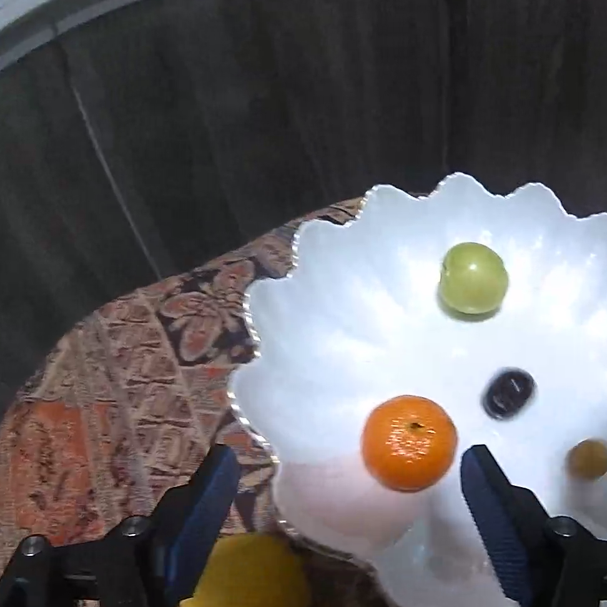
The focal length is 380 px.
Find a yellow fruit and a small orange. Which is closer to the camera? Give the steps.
Yellow fruit: pixel (251, 598), depth ≈ 12.8 cm
Small orange: pixel (410, 438), depth ≈ 17.0 cm
Comparison: 12.8 < 17.0
Closer: yellow fruit
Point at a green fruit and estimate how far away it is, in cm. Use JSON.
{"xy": [473, 271], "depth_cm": 23.0}
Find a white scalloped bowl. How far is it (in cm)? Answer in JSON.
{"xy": [351, 330], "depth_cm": 25.1}
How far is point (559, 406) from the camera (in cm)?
21.0
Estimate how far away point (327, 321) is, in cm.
24.2
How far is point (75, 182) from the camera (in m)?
0.280
